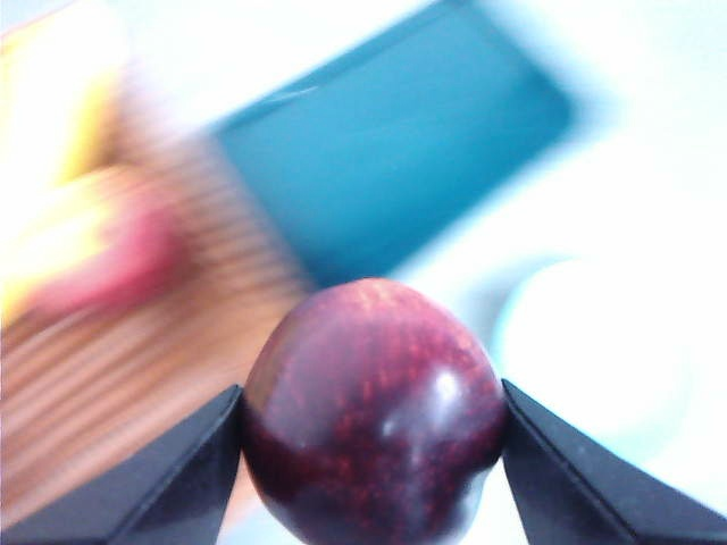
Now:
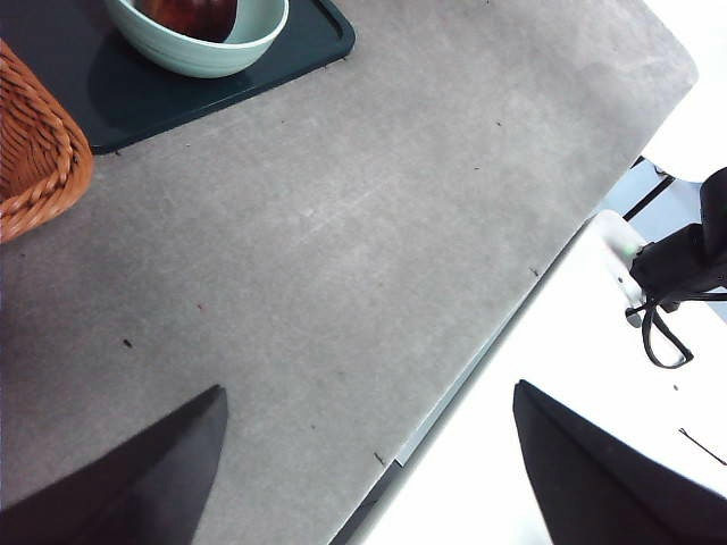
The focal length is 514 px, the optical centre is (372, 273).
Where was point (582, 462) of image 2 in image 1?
on the gripper
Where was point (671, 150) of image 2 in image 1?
out of view
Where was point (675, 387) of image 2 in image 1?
out of view
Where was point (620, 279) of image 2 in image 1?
out of view
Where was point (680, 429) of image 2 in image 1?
out of view
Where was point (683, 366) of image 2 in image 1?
out of view
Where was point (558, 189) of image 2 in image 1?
out of view
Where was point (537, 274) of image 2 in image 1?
out of view
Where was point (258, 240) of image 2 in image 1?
hidden
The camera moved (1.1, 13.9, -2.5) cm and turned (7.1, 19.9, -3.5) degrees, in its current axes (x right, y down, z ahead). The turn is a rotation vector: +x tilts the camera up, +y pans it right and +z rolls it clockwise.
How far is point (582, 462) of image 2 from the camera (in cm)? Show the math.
Match in image 1: it moves with the camera, so can't triangulate
Depth by eye ≈ 8.8 cm
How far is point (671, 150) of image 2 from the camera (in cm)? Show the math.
Match in image 1: out of view, so can't triangulate
Depth by eye ≈ 117.9 cm
